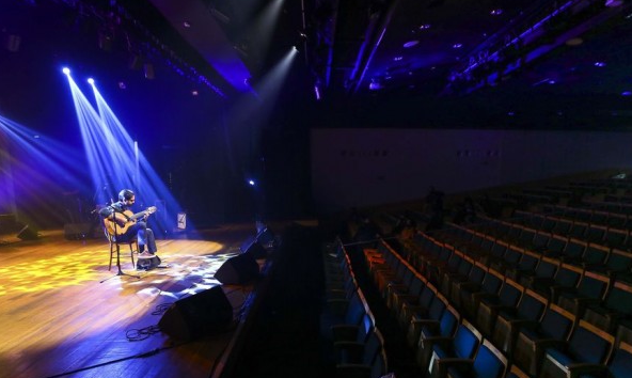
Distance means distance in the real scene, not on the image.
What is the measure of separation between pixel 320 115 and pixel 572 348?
7540mm

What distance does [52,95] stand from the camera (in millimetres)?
7218

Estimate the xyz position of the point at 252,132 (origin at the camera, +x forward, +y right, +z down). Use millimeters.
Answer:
(8957, -1450, -1278)

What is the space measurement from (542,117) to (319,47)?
7.51 m

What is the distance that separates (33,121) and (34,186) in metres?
1.50

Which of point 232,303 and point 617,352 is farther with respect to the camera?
point 232,303

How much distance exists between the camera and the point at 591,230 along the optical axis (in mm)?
4618

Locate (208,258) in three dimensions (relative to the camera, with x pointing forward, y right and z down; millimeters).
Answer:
(5529, -1545, 1025)

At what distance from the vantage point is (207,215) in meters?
8.82

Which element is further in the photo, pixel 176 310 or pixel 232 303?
pixel 232 303

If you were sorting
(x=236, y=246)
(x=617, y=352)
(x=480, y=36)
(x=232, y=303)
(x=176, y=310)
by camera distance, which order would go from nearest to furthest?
1. (x=617, y=352)
2. (x=176, y=310)
3. (x=232, y=303)
4. (x=480, y=36)
5. (x=236, y=246)

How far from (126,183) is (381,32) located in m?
6.86

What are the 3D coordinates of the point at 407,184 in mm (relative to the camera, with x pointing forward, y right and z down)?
(9400, 2303, -107)

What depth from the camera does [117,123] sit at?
8516 millimetres

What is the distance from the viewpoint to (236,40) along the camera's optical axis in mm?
5036

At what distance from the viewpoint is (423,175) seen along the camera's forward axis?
943 centimetres

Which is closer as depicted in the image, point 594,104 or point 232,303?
point 232,303

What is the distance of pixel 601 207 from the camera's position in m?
6.72

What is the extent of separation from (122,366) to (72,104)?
7.06 meters

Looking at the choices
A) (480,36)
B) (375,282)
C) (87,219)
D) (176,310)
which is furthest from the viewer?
(87,219)

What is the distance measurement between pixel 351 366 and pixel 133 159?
26.5ft

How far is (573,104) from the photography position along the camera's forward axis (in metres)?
9.18

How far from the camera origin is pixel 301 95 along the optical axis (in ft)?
28.3
